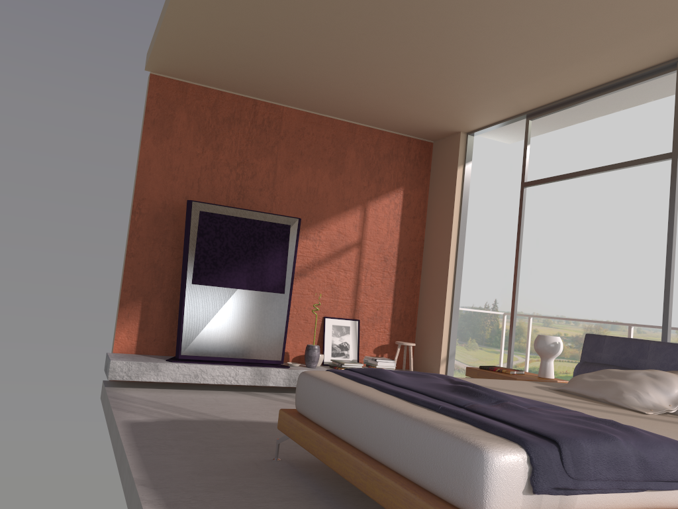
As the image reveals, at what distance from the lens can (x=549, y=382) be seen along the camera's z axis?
4.58 metres

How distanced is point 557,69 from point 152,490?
4.45 metres

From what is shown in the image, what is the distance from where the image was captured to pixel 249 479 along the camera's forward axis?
317 cm

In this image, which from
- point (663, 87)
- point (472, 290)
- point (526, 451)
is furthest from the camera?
point (472, 290)

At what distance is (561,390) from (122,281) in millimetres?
4231

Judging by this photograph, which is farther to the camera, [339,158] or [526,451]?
[339,158]

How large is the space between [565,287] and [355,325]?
17.6 metres

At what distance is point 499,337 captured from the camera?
22.8 metres

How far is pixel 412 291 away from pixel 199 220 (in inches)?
112

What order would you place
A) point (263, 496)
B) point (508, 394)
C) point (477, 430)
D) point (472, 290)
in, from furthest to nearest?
1. point (472, 290)
2. point (508, 394)
3. point (263, 496)
4. point (477, 430)

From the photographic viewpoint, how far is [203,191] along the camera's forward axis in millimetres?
6254

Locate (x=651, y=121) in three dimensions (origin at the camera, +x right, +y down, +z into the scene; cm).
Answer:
(1183, -503, 2224)

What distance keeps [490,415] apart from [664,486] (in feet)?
2.24

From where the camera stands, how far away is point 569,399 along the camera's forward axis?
11.4 ft

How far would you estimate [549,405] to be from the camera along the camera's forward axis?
9.61ft

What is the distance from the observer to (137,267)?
5.95 meters

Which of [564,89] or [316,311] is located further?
[316,311]

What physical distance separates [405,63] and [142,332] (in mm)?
3654

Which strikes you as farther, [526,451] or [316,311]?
[316,311]

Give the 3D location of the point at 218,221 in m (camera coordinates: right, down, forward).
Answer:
(-1.21, -0.33, 5.90)

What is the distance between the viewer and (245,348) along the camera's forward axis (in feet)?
19.4

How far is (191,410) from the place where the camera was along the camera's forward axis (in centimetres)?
479

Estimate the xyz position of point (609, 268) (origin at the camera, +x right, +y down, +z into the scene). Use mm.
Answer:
(10163, 535, 22063)
